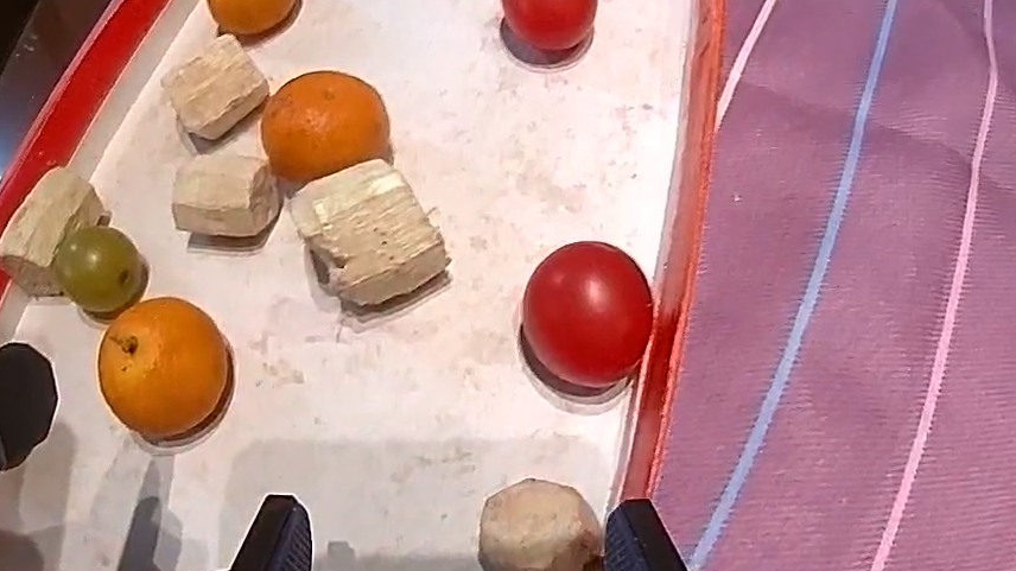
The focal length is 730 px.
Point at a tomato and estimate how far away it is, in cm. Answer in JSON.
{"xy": [585, 294], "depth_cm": 15.6}
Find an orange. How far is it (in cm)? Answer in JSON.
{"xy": [164, 365], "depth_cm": 16.5}
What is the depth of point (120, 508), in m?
0.179
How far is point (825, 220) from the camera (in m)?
0.185
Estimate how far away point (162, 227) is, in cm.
21.7
